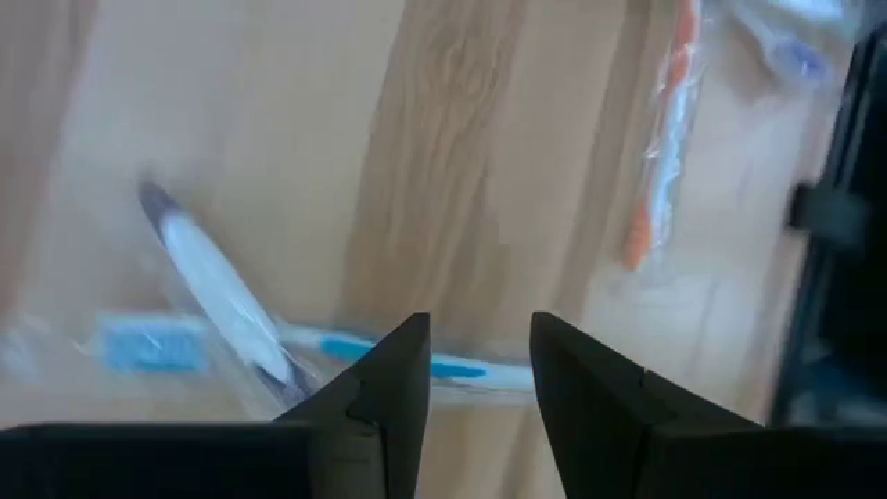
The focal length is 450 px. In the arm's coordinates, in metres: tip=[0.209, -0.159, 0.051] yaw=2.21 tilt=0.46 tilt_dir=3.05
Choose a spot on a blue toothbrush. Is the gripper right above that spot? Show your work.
Blue toothbrush: at (334, 348)
Going straight down, the gripper lands at: (418, 301)
Offset right in the picture: about -0.031 m
Offset up in the picture: about -0.015 m
Picture right, in the arm's axes = (cos(yaw), sin(yaw)) = (cos(2.21), sin(2.21)) = (-0.597, 0.803)
Picture up, in the arm's axes = (-sin(yaw), cos(yaw)) = (-0.803, -0.597)
Move = offset right * picture right + offset up * picture up = -0.031 * (-0.597, 0.803) + (-0.015) * (-0.803, -0.597) = (0.031, -0.016) m
Target = tip + move = (0.209, -0.159) + (0.031, -0.016) = (0.240, -0.175) m
Length of the move = sqrt(0.031^2 + (-0.016)^2) = 0.035 m
Lined up (within 0.02 m)? 0.035 >= 0.02, so no
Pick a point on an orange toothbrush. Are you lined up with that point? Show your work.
Orange toothbrush: at (663, 158)
Going straight down, the gripper lands at: (418, 301)
Offset right in the picture: about 0.115 m
Offset up in the picture: about 0.062 m
Picture right, in the arm's axes = (cos(yaw), sin(yaw)) = (cos(2.21), sin(2.21)) = (-0.597, 0.803)
Picture up, in the arm's axes = (-sin(yaw), cos(yaw)) = (-0.803, -0.597)
Move = offset right * picture right + offset up * picture up = 0.115 * (-0.597, 0.803) + 0.062 * (-0.803, -0.597) = (-0.118, 0.055) m
Target = tip + move = (0.209, -0.159) + (-0.118, 0.055) = (0.091, -0.104) m
Length of the move = sqrt((-0.118)^2 + 0.055^2) = 0.130 m
Lined up (within 0.02 m)? 0.130 >= 0.02, so no
